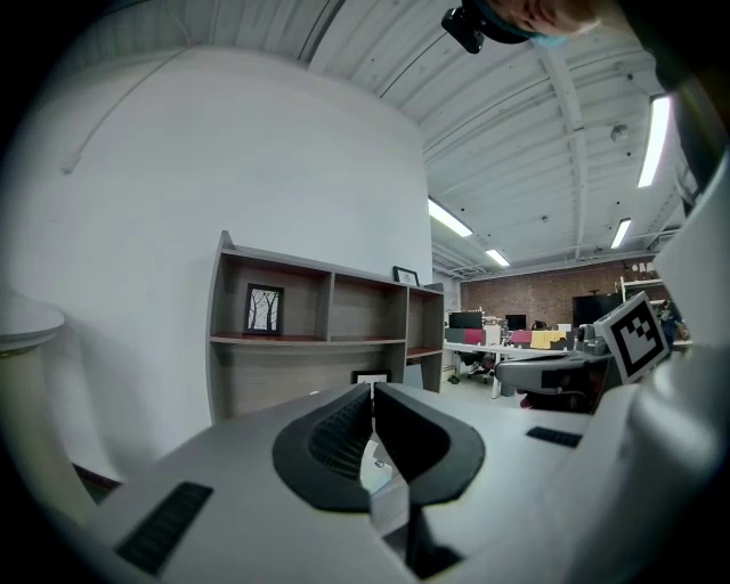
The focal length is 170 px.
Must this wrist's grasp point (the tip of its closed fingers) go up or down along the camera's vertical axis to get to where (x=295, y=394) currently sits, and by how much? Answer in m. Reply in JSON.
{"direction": "down", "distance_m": 0.289}

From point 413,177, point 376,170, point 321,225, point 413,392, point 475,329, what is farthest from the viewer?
point 475,329

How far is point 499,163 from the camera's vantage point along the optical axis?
56.24 inches

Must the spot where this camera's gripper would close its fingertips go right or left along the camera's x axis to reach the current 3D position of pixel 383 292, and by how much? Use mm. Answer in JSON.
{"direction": "right", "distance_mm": 63}

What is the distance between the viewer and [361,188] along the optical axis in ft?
2.45

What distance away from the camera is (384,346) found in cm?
72.2

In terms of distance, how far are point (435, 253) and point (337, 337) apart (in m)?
4.06

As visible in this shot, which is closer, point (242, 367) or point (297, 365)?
point (242, 367)

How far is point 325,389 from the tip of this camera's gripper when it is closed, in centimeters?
57.8

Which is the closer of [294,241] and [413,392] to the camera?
[413,392]

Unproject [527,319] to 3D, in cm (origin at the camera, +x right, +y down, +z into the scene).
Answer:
(417.1, 65.6, 353.2)

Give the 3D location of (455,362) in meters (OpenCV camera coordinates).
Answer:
(1.748, 1.344, 3.096)

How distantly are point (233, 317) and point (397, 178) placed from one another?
3.482ft

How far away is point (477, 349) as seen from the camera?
2246 millimetres

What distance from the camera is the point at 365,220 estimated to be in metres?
0.74

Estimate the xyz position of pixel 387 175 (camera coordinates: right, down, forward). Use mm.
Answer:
(109, -678, 855)

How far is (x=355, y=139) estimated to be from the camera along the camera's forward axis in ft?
2.50

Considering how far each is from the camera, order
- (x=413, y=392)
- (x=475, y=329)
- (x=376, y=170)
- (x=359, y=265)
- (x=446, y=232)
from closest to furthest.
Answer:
(x=413, y=392)
(x=359, y=265)
(x=376, y=170)
(x=475, y=329)
(x=446, y=232)

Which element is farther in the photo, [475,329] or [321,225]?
[475,329]

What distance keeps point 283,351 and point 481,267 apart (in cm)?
516.7

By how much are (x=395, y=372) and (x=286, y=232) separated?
2.196 feet

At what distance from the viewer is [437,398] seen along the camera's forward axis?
81 millimetres

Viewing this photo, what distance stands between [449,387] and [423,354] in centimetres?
254.0

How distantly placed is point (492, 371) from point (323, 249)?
347.7cm

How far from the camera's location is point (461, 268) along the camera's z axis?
433.0 centimetres

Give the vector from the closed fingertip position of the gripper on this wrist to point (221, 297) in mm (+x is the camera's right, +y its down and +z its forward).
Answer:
(-414, -47, 285)

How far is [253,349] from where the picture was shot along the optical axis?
1.527 ft
